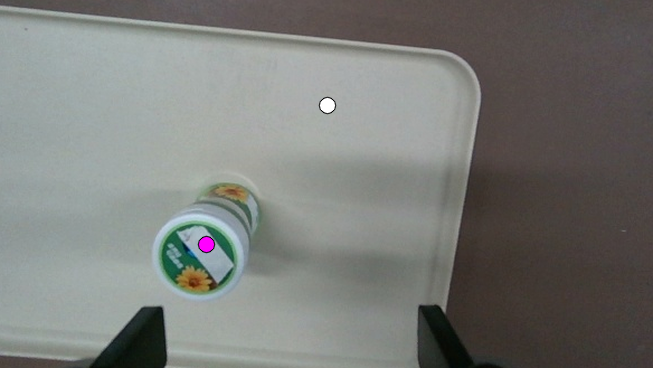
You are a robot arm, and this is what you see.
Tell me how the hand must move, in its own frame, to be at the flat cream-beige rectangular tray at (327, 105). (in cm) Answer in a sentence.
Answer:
Head 1.4 centimeters right, 7.2 centimeters up and 17.3 centimeters forward.
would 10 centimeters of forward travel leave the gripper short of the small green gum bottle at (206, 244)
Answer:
No
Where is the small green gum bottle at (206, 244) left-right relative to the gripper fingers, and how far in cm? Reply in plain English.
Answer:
Roughly 5.4 centimeters left for the small green gum bottle at (206, 244).
